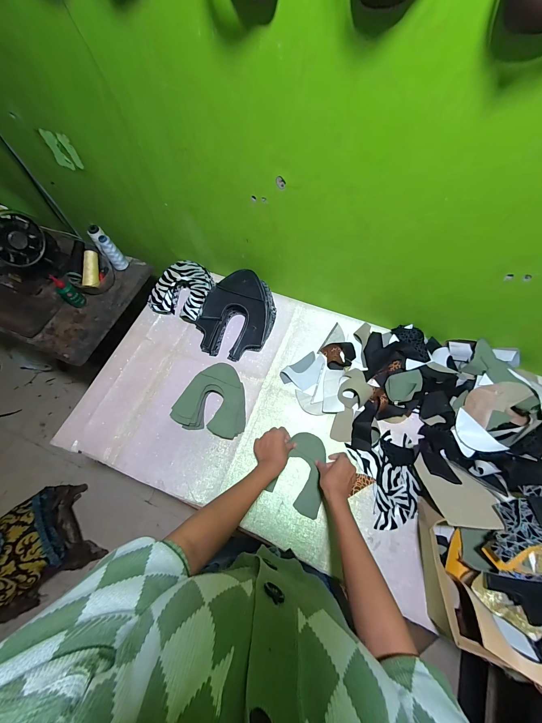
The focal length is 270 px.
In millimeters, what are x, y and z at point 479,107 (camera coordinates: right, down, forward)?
(259, -315, 339)

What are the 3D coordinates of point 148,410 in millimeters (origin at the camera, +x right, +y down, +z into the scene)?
(-320, 129, 713)

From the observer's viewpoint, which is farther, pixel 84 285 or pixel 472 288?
pixel 84 285

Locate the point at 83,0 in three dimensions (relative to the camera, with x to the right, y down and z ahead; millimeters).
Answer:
(-279, -536, 405)

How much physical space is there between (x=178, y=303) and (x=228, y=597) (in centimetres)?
75.0

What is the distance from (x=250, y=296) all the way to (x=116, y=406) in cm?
45.5

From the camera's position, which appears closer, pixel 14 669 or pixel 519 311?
pixel 14 669

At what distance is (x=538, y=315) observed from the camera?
21.93 inches

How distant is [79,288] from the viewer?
831mm

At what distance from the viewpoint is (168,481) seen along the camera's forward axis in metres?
0.637

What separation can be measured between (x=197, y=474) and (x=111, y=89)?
2.600ft

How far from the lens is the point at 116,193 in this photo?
76.0 cm

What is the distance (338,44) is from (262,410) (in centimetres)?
63.9

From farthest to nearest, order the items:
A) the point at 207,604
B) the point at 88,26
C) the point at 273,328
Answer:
the point at 273,328
the point at 88,26
the point at 207,604

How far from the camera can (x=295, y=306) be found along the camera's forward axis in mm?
813

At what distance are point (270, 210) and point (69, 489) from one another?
55.89 inches

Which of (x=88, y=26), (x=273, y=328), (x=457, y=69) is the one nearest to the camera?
(x=457, y=69)

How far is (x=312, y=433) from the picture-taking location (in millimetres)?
665

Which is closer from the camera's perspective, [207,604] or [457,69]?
[207,604]

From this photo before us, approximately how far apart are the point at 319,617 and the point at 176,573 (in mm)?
155

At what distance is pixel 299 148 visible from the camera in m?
0.469

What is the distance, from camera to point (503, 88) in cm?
31.7

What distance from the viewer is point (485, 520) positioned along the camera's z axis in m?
0.490
